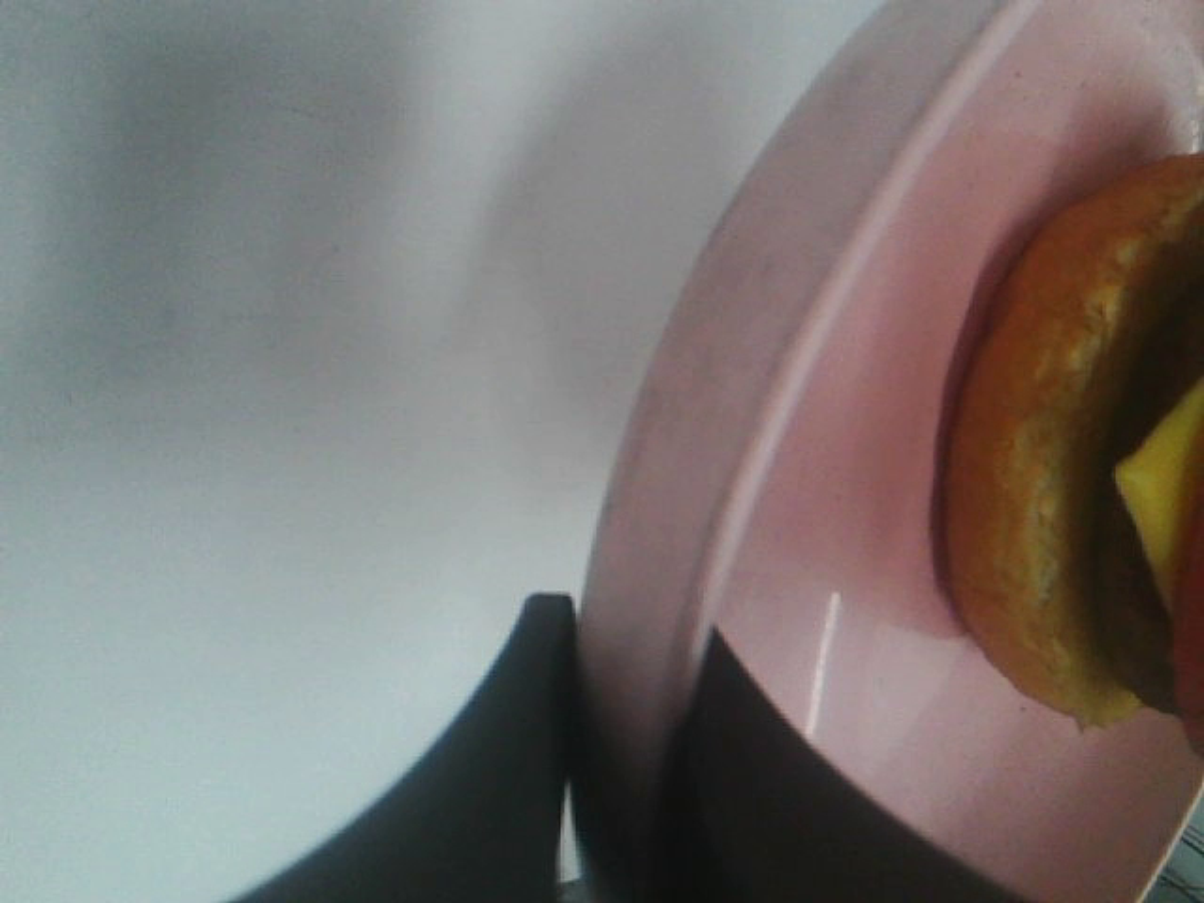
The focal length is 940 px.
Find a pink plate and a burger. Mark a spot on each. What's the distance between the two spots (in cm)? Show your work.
Pink plate: at (828, 565), depth ≈ 14.9 cm
Burger: at (1073, 452), depth ≈ 14.9 cm
Difference across the image ≈ 4.2 cm
Depth difference = 14.9 − 14.9 = 0.0 cm
Distance = √(difference across the image² + depth difference²) = √(4.2² + 0.0²) = 4.2 cm
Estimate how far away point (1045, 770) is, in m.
0.195
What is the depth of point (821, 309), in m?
0.087
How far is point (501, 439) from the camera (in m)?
0.205
